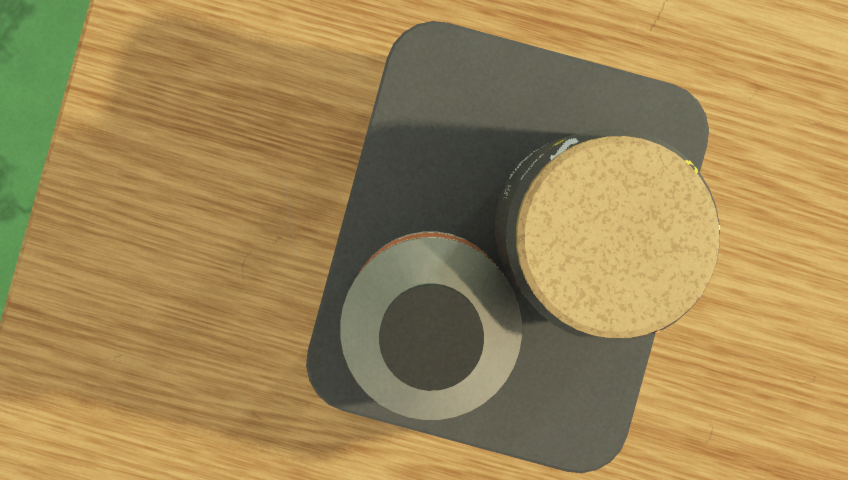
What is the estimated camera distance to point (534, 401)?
2.596 ft

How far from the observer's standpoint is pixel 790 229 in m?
1.009

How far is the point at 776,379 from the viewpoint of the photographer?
1010 mm

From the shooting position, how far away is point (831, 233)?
1.009 m

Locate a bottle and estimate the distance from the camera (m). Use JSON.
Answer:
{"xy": [430, 326], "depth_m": 0.667}

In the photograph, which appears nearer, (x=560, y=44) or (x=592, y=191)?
(x=592, y=191)

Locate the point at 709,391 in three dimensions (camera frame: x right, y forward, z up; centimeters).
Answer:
(12.3, 101.1, -6.5)

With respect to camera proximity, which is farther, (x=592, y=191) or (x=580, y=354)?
(x=580, y=354)

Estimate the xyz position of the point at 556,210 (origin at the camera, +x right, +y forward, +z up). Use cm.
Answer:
(3.7, 65.5, 0.8)

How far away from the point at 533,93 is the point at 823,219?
0.261 meters

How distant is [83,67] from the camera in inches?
39.63

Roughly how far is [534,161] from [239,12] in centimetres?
34.9

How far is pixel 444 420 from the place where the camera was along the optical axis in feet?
2.596

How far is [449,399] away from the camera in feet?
2.277

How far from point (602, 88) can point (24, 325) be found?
0.332 meters

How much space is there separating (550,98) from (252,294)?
260 millimetres

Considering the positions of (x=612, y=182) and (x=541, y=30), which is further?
(x=541, y=30)

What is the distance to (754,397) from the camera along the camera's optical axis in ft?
3.316
